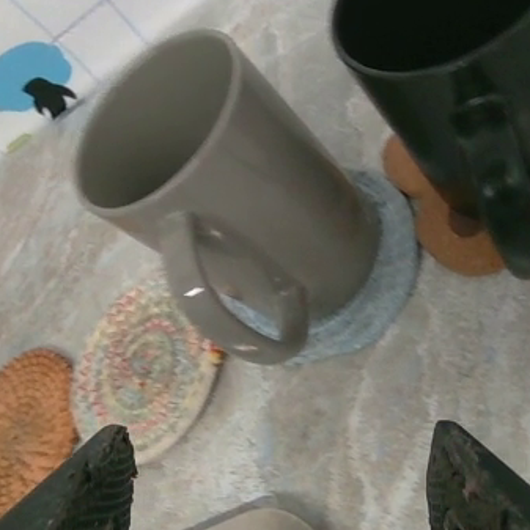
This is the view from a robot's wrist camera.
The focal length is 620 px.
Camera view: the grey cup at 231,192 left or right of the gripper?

left

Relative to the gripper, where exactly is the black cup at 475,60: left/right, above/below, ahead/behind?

5.6 centimeters to the right, 4.0 centimeters up and 11.0 centimeters forward

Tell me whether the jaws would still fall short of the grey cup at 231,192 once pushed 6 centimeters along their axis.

yes

